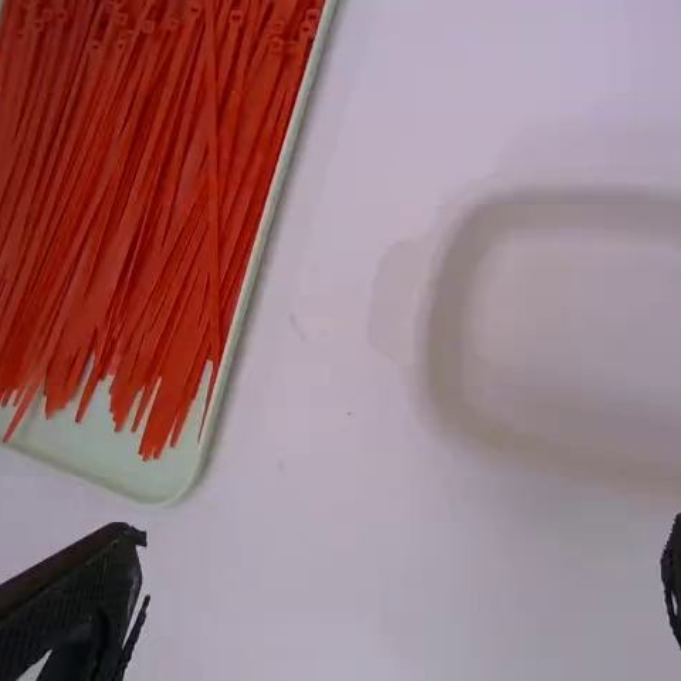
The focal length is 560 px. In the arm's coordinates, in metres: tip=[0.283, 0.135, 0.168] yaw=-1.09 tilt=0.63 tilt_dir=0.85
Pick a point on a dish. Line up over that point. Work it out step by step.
Dish: pixel (437, 327)
Spot straight below the gripper: (506, 462)
Gap right in the picture ≈ -0.031 m
Gap up in the picture ≈ 0.068 m
Picture right, in the arm's axes = (cos(yaw), sin(yaw)) = (cos(-1.09), sin(-1.09)) = (0.462, -0.887)
Picture up, in the arm's axes = (-sin(yaw), cos(yaw)) = (0.887, 0.462)
Move = gap right × picture right + gap up × picture up = -0.031 × (0.462, -0.887) + 0.068 × (0.887, 0.462) = (0.046, 0.059) m
Goal = tip + move = (0.283, 0.135) + (0.046, 0.059) = (0.329, 0.194) m
Distance to move = √(0.046² + 0.059²) = 0.075 m
Lined up to begin with (within 0.02 m)? 0.075 ≥ 0.02, so no
